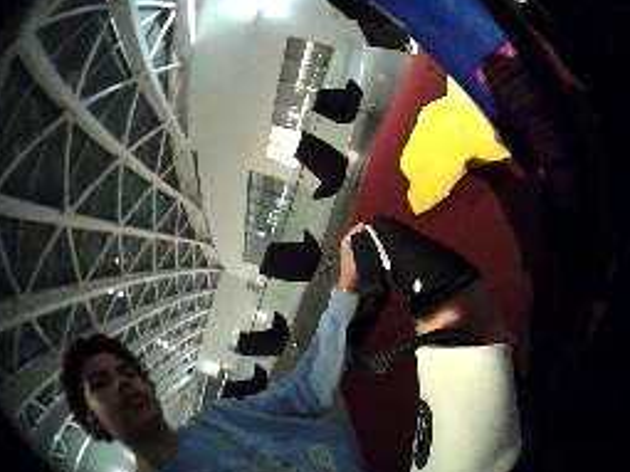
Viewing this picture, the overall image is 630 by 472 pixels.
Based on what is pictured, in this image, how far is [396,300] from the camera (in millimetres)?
300

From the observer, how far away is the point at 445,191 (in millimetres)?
245

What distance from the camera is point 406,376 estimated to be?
0.216 metres

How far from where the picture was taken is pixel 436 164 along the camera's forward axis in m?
0.246

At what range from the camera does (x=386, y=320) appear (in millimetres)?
310

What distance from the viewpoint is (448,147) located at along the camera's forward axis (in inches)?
8.49

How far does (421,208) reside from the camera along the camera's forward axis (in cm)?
30.1

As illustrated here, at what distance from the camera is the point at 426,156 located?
10.23 inches

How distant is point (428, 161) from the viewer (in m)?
0.259
